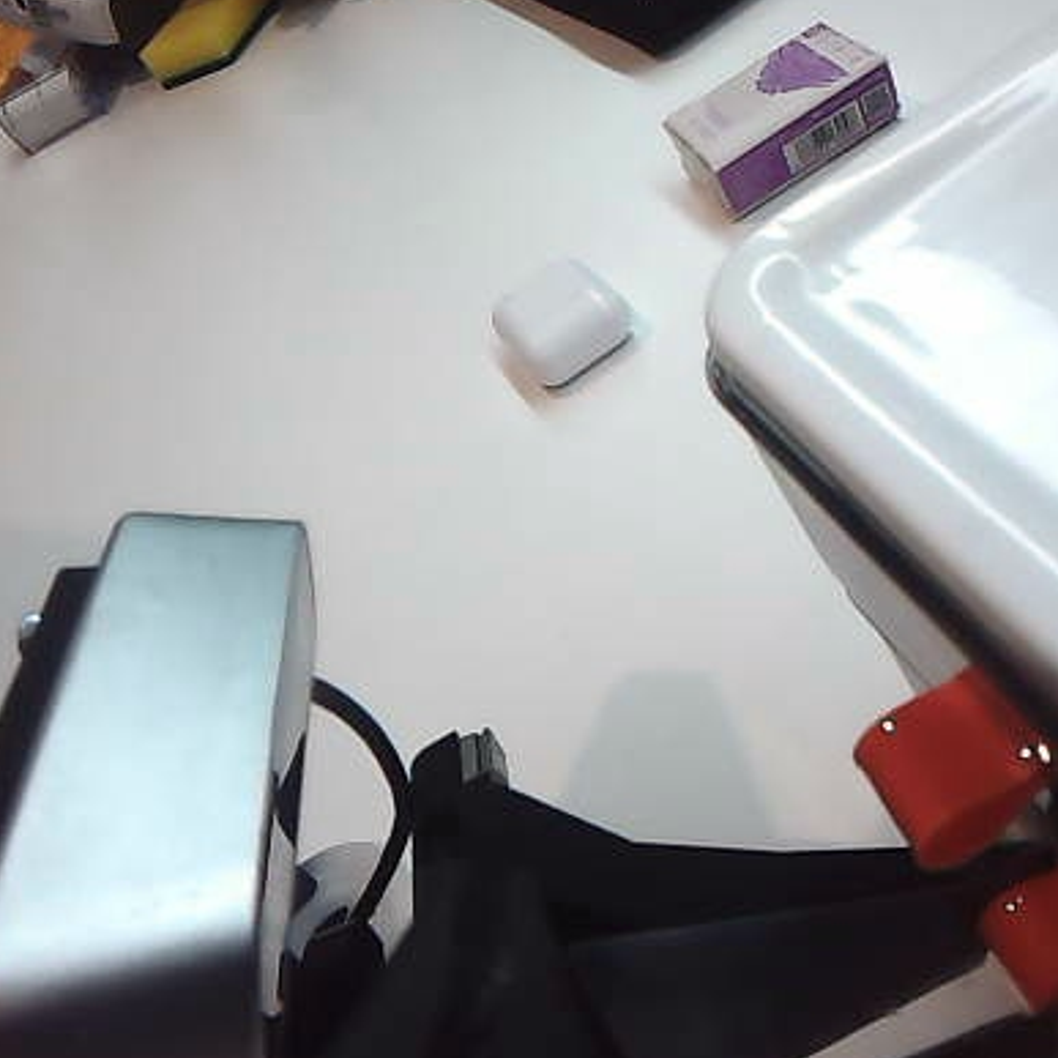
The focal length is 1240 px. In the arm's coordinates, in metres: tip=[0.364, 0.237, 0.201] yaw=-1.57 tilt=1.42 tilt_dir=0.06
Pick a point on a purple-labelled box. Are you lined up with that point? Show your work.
Purple-labelled box: pixel (818, 94)
Going straight down, the gripper lands: below the picture
Gap right in the picture ≈ 0.030 m
Gap up in the picture ≈ 0.372 m
Picture right, in the arm's axes = (cos(yaw), sin(yaw)) = (cos(-1.57), sin(-1.57)) = (0.001, -1.000)
Picture up, in the arm's axes = (-sin(yaw), cos(yaw)) = (1.000, 0.001)
Move = gap right × picture right + gap up × picture up = 0.030 × (0.001, -1.000) + 0.372 × (1.000, 0.001) = (0.372, -0.030) m
Goal = tip + move = (0.364, 0.237) + (0.372, -0.030) = (0.736, 0.207) m
Distance to move = √(0.372² + (-0.030)²) = 0.373 m
Lined up (within 0.02 m)? 0.373 ≥ 0.02, so no
